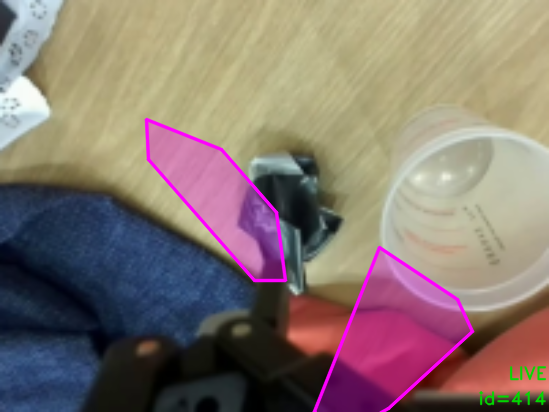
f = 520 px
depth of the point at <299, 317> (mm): 382
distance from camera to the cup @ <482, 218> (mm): 315
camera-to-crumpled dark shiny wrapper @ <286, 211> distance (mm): 340
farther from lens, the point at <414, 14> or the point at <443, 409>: point at <414, 14>
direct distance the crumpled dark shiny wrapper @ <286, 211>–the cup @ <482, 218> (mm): 125
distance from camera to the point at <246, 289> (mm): 388
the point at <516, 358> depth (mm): 328
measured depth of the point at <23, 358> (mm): 371
